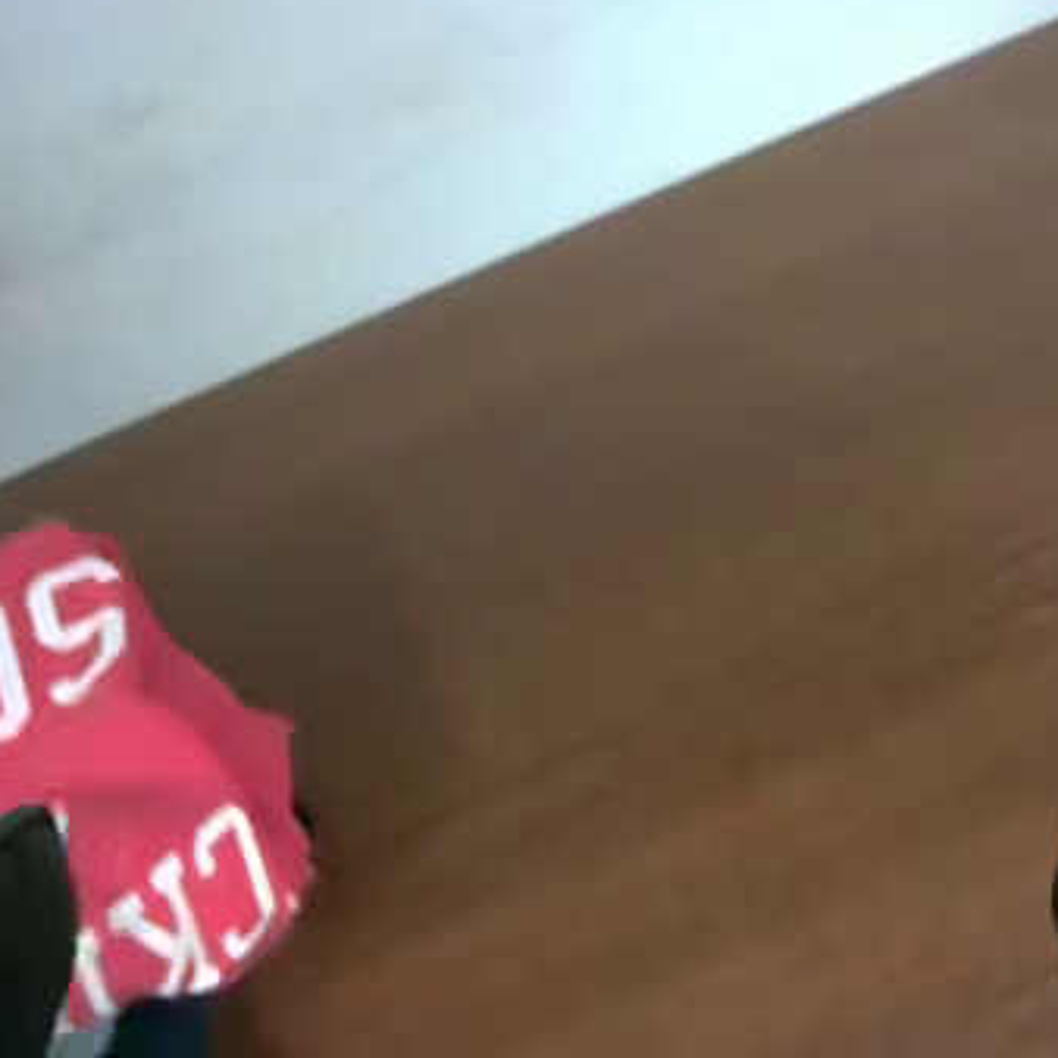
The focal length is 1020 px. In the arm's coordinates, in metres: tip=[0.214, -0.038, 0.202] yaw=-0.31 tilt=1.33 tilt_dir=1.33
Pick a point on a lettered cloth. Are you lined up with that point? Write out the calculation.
Lettered cloth: at (1, 693)
Going straight down, the gripper lands: below the picture
Gap right in the picture ≈ -0.210 m
Gap up in the picture ≈ 0.143 m
Picture right, in the arm's axes = (cos(yaw), sin(yaw)) = (cos(-0.31), sin(-0.31)) = (0.952, -0.305)
Picture up, in the arm's axes = (-sin(yaw), cos(yaw)) = (0.305, 0.952)
Move = gap right × picture right + gap up × picture up = -0.210 × (0.952, -0.305) + 0.143 × (0.305, 0.952) = (-0.156, 0.200) m
New position = tip + move = (0.214, -0.038) + (-0.156, 0.200) = (0.058, 0.162) m
Length of the move = √((-0.156)² + 0.200²) = 0.254 m
Lined up (within 0.02 m)? 0.254 ≥ 0.02, so no
